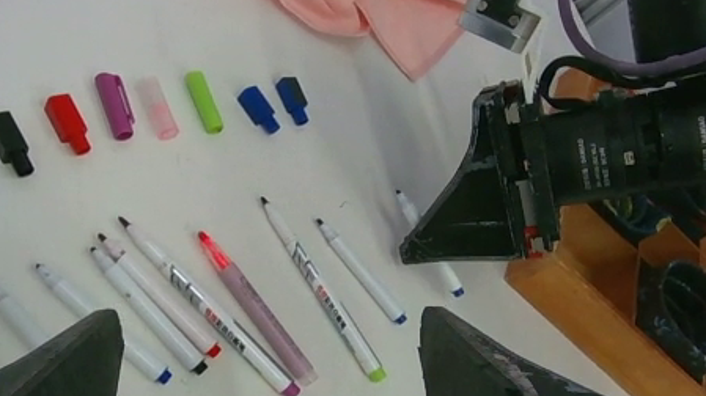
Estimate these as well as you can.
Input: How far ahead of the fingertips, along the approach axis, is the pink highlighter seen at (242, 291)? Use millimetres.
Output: 118
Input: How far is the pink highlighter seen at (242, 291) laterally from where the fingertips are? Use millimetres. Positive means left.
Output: 17
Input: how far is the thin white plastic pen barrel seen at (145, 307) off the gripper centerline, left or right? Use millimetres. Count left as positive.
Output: 64
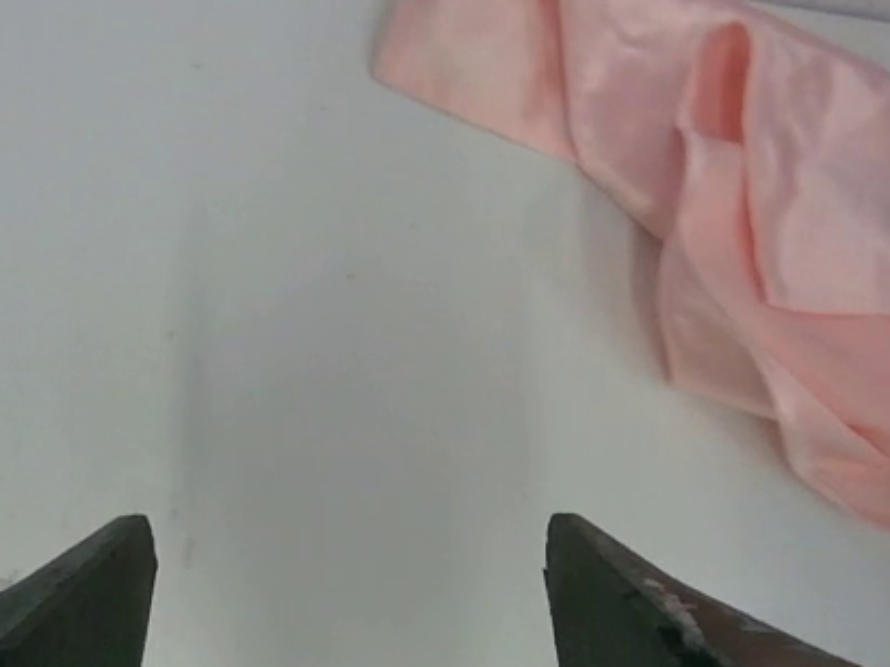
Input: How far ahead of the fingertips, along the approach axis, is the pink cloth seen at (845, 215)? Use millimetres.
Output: 200
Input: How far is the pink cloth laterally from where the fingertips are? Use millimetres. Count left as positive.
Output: -202
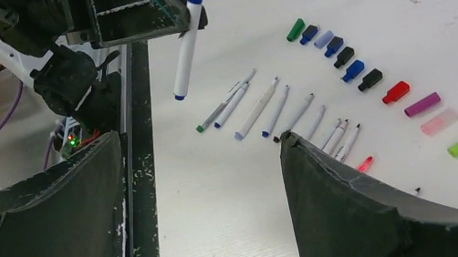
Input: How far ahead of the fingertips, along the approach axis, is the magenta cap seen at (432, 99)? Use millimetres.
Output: 170
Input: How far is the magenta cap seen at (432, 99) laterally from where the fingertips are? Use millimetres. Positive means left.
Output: -265
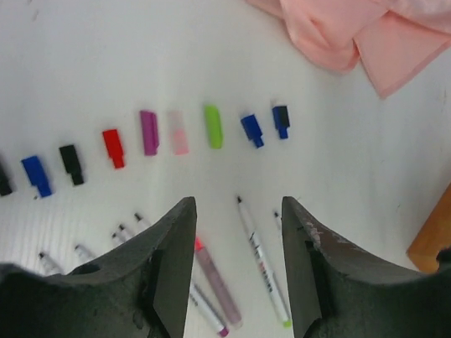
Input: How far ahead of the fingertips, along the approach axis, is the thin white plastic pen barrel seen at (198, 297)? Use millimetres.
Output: 12
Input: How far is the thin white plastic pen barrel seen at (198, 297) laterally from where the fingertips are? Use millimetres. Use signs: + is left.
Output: 37
